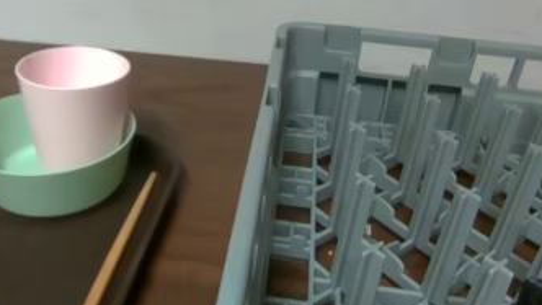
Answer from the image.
Operator: What's the small pink cup's width? Use a full sentence.
Robot: The true width of the small pink cup is 0.07 meters.
Operator: How far is the small pink cup from me, looking through this camera? Use a full sentence.
Robot: The depth of the small pink cup is 0.34 meters.
Operator: How far do you reckon the small pink cup at (75, 103) is from the mint-green bowl at (36, 193)? Use a full sentence.
Robot: As the crow flies, the small pink cup at (75, 103) to the mint-green bowl at (36, 193) is 0.06 meters.
